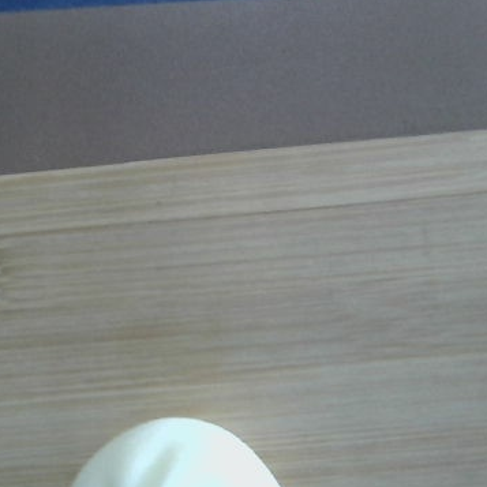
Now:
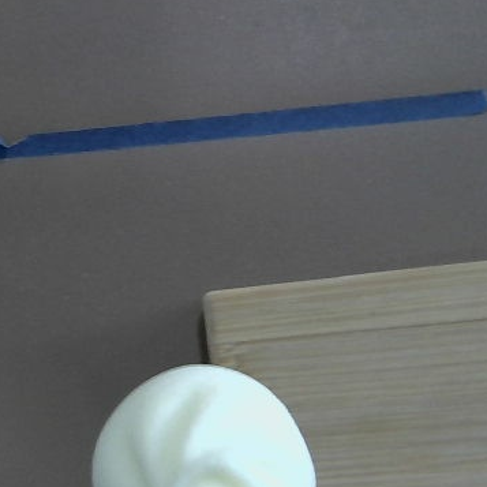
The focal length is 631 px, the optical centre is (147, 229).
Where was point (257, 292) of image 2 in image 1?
[29, 178]
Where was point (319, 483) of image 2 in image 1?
[80, 396]
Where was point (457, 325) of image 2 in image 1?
[251, 218]
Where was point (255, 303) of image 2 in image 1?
[26, 190]
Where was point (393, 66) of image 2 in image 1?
out of view
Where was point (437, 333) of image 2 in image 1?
[227, 227]
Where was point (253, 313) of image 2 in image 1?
[22, 201]
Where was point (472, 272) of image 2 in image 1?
[272, 159]
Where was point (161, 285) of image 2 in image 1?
out of view
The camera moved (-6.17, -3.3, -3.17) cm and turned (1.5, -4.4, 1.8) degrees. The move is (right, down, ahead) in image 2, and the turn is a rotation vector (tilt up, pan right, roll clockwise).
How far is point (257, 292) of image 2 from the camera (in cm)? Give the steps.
Same point in image 1: (29, 178)
Lens distortion: small
Without the rotation = (29, 178) rotated by (-1.5, 4.4, -1.8) degrees = (77, 198)
Shift in x = 77 - 257 = -180 px
Pixels from centre = 77 - 147 = -70 px
Depth = (focal length * move right - pixels from centre * move ahead) / shift = (631 * (-6.17) - (-70) * (-3.17)) / (-180) = (-3893.27 - 221.9) / (-180) = -4115.17 / (-180) = 22.9 cm
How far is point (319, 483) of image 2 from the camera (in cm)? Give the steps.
Same point in image 1: (80, 396)
Lens distortion: small
Without the rotation = (80, 396) rotated by (-1.5, 4.4, -1.8) degrees = (134, 414)
Shift in x = 134 - 319 = -185 px
Pixels from centre = 134 - 147 = -13 px
Depth = (focal length * move right - pixels from centre * move ahead) / shift = (631 * (-6.17) - (-13) * (-3.17)) / (-185) = (-3893.27 - 41.21) / (-185) = -3934.48 / (-185) = 21.3 cm
